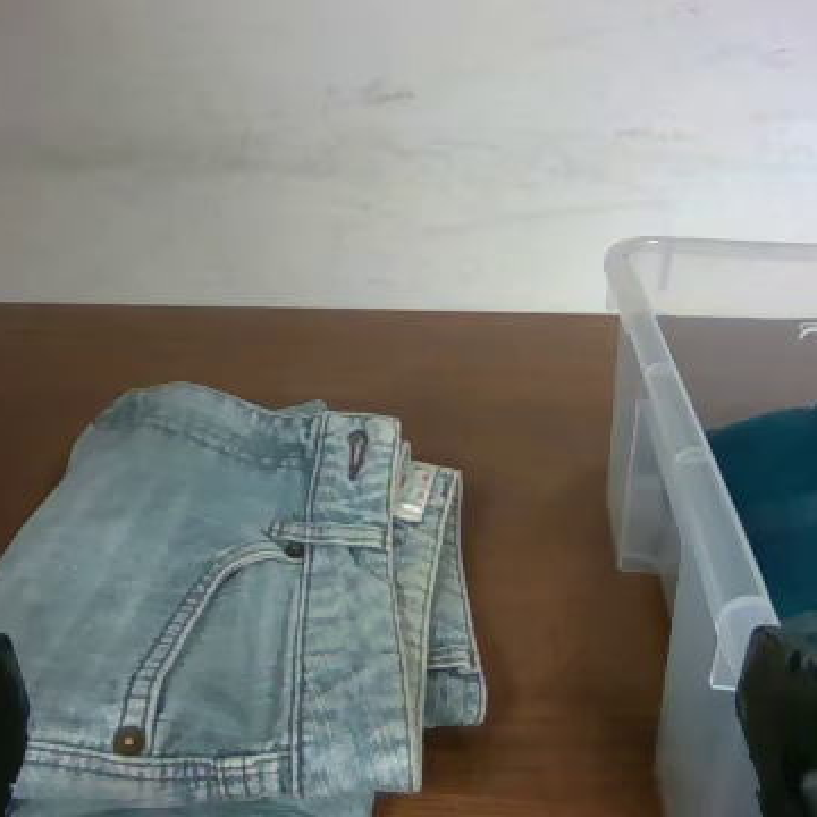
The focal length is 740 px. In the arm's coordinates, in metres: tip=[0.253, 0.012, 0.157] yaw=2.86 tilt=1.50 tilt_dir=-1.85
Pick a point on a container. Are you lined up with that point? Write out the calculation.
Container: pixel (756, 318)
Going straight down, the gripper lands: below the picture
Gap right in the picture ≈ 0.180 m
Gap up in the picture ≈ 0.269 m
Picture right, in the arm's axes = (cos(yaw), sin(yaw)) = (cos(2.86), sin(2.86)) = (-0.961, 0.278)
Picture up, in the arm's axes = (-sin(yaw), cos(yaw)) = (-0.278, -0.961)
Move = gap right × picture right + gap up × picture up = 0.180 × (-0.961, 0.278) + 0.269 × (-0.278, -0.961) = (-0.248, -0.208) m
Target = tip + move = (0.253, 0.012) + (-0.248, -0.208) = (0.005, -0.196) m
Distance to move = √((-0.248)² + (-0.208)²) = 0.324 m
Lined up (within 0.02 m)? 0.324 ≥ 0.02, so no
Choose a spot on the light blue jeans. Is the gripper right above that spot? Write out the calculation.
Light blue jeans: pixel (221, 600)
Going straight down, the gripper lands: below the picture
Gap right in the picture ≈ -0.066 m
Gap up in the picture ≈ 0.152 m
Picture right, in the arm's axes = (cos(yaw), sin(yaw)) = (cos(2.86), sin(2.86)) = (-0.961, 0.278)
Picture up, in the arm's axes = (-sin(yaw), cos(yaw)) = (-0.278, -0.961)
Move = gap right × picture right + gap up × picture up = -0.066 × (-0.961, 0.278) + 0.152 × (-0.278, -0.961) = (0.021, -0.164) m
Target = tip + move = (0.253, 0.012) + (0.021, -0.164) = (0.274, -0.152) m
Distance to move = √(0.021² + (-0.164)²) = 0.165 m
Lined up (within 0.02 m)? 0.165 ≥ 0.02, so no
